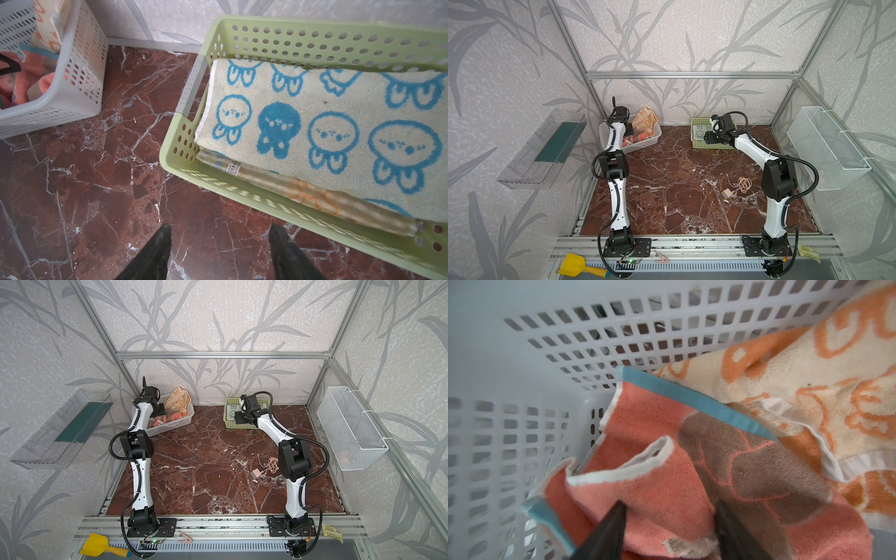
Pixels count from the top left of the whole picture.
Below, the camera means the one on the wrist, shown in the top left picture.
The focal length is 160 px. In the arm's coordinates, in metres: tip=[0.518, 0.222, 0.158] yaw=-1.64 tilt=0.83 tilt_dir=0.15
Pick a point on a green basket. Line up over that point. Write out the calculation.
Green basket: at (314, 33)
Going straight down, the gripper lands at: (240, 212)
Error right in the picture ≈ 0.111 m
Error up in the picture ≈ 0.198 m
Picture right, in the arm's axes = (cos(yaw), sin(yaw)) = (cos(-1.64), sin(-1.64)) = (-0.069, -0.998)
Picture up, in the arm's axes = (-sin(yaw), cos(yaw)) = (0.998, -0.069)
Move = error right × picture right + error up × picture up = 0.111 × (-0.069, -0.998) + 0.198 × (0.998, -0.069) = (0.190, -0.124) m
Goal = tip + move = (0.518, 0.222) + (0.190, -0.124) = (0.708, 0.098) m
Length of the move = √(0.190² + (-0.124)²) = 0.227 m
Already lined up (within 0.02 m)? 0.227 ≥ 0.02, so no
